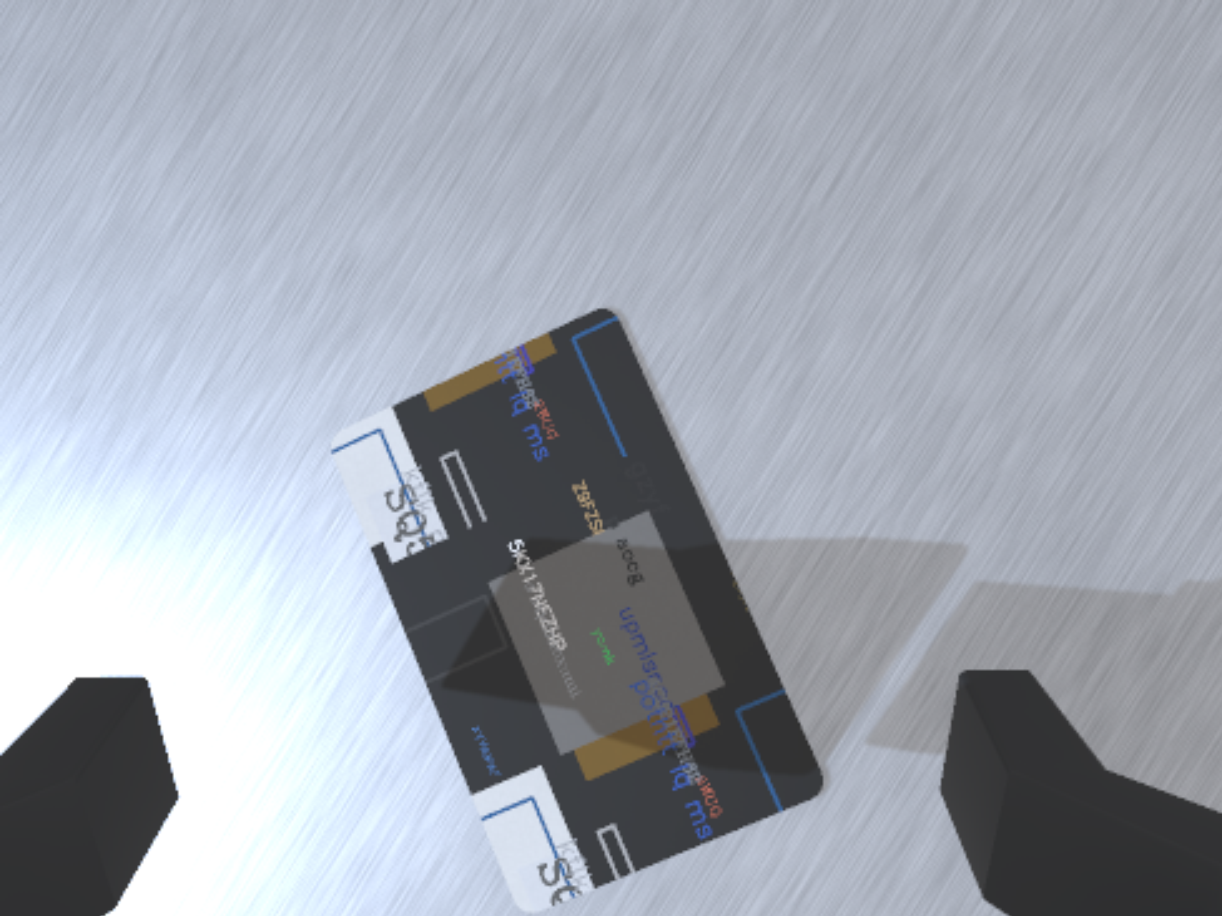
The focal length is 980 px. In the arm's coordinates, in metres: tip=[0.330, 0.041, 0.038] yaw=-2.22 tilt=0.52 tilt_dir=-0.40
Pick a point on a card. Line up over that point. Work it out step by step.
Card: pixel (573, 613)
Going straight down, the gripper lands at: (593, 703)
Gap right in the picture ≈ -0.003 m
Gap up in the picture ≈ 0.015 m
Picture right, in the arm's axes = (cos(yaw), sin(yaw)) = (cos(-2.22), sin(-2.22)) = (-0.605, -0.797)
Picture up, in the arm's axes = (-sin(yaw), cos(yaw)) = (0.797, -0.605)
Move = gap right · picture right + gap up · picture up = -0.003 · (-0.605, -0.797) + 0.015 · (0.797, -0.605) = (0.014, -0.007) m
Goal = tip + move = (0.330, 0.041) + (0.014, -0.007) = (0.344, 0.034) m
Distance to move = √(0.014² + (-0.007)²) = 0.016 m
Lined up before moving (within 0.02 m)? 0.016 < 0.02, so yes
